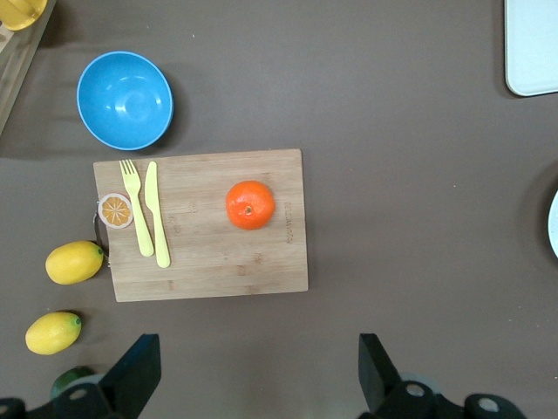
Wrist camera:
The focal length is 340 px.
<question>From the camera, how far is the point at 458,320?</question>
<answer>Roughly 23.7 inches from the viewpoint.</answer>
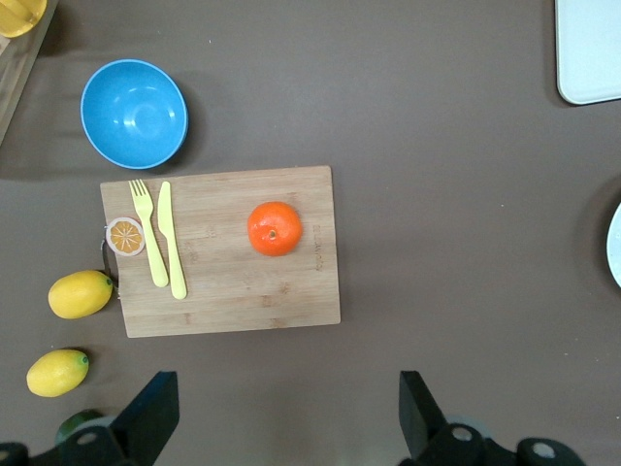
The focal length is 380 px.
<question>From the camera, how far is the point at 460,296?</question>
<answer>Roughly 22.9 inches from the viewpoint.</answer>
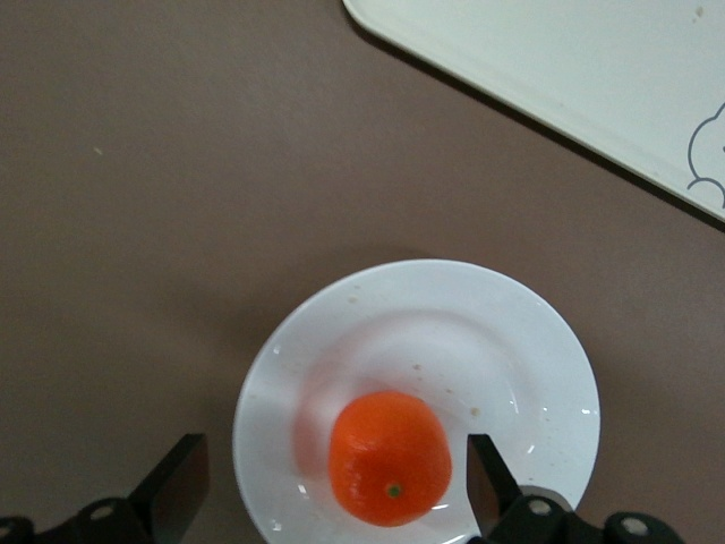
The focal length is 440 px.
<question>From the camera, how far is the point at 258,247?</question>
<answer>Roughly 10.8 inches from the viewpoint.</answer>
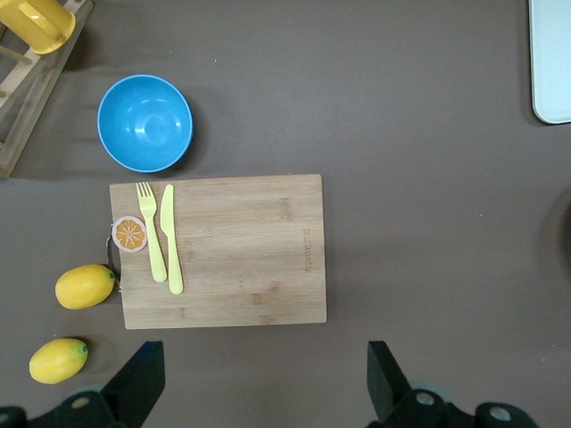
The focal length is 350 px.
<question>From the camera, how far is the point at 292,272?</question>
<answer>Roughly 21.6 inches from the viewpoint.</answer>
